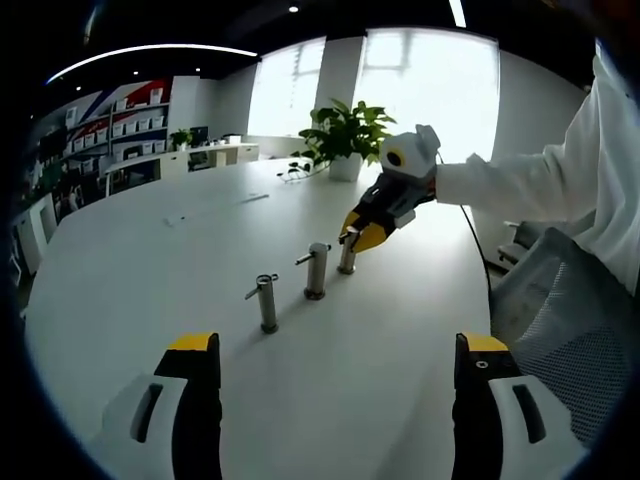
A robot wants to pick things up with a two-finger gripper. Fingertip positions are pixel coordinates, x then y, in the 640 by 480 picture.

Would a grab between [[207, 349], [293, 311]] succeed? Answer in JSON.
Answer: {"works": false, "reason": "slips"}

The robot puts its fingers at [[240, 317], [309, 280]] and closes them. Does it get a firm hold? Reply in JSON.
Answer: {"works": false, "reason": "blocked"}

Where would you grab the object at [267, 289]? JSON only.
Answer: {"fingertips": [[234, 300], [299, 311]]}

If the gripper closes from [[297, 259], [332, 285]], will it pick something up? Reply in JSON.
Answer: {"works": true}

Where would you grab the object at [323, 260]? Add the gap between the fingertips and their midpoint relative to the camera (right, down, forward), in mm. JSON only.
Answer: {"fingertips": [[290, 261], [344, 279]], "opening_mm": 67, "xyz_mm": [-19, 30, 236]}

